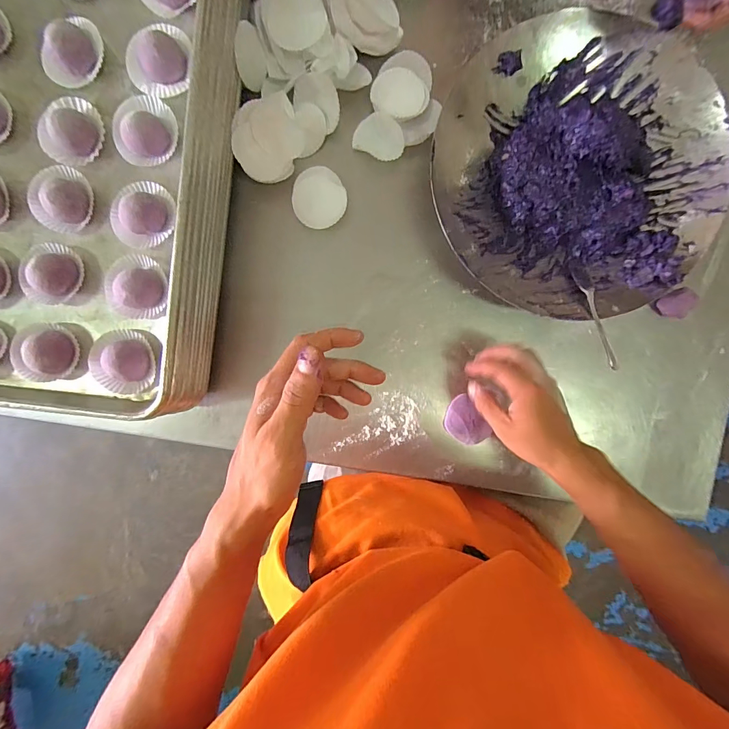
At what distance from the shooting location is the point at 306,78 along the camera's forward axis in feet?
1.424

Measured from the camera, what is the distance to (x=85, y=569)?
53.52 inches

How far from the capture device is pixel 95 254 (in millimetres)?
370

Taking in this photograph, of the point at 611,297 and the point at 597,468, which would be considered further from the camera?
the point at 611,297

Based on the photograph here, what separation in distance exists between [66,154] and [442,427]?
476 mm

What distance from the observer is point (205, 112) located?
0.365 meters

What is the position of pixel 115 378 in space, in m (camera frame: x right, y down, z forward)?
(-0.233, 0.013, 0.359)

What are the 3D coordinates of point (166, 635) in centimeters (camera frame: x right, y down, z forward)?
(-13.0, 17.8, 25.2)

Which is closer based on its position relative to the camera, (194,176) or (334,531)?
(194,176)

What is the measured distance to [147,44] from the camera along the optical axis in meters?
0.337

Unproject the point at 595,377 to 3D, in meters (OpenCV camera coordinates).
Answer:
(0.292, 0.016, 0.484)

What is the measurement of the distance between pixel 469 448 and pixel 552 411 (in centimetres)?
13.7

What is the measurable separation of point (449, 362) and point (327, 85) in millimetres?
342

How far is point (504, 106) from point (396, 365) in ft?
1.038

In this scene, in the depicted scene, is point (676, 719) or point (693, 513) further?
point (693, 513)

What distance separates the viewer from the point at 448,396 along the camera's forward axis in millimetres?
474

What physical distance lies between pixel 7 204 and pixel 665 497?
0.802 m

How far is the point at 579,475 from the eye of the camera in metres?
0.351

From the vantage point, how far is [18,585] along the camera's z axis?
4.355ft

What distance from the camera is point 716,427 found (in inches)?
19.37

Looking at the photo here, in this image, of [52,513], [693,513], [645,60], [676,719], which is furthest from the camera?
[52,513]

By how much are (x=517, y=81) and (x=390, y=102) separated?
0.459 ft

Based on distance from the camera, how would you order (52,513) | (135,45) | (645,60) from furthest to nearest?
(52,513) → (645,60) → (135,45)
